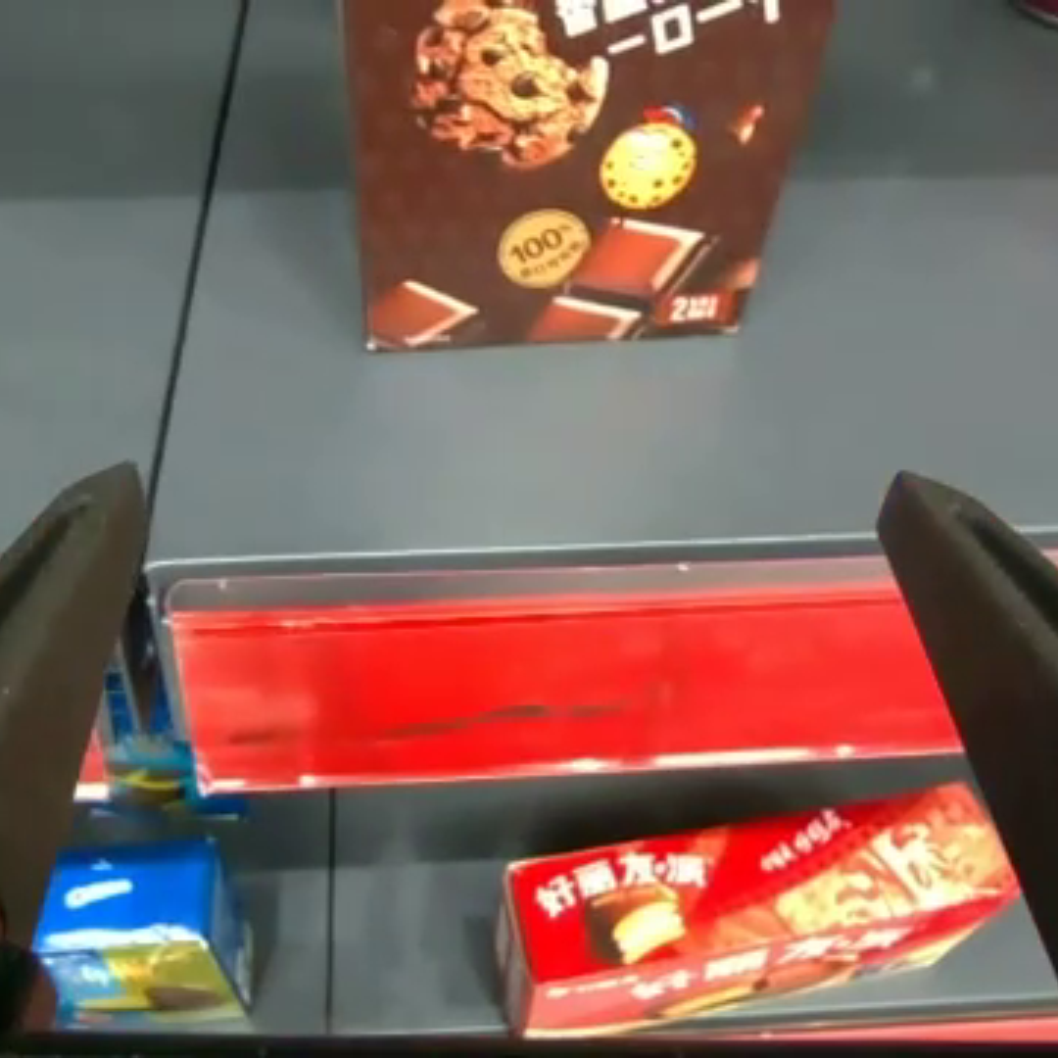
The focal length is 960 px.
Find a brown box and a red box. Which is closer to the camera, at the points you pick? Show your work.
Brown box: pixel (577, 121), depth ≈ 18.3 cm
Red box: pixel (662, 927), depth ≈ 42.1 cm
Comparison: 18.3 < 42.1
Closer: brown box
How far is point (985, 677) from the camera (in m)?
0.100
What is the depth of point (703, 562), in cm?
18.6
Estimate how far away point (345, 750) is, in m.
0.188
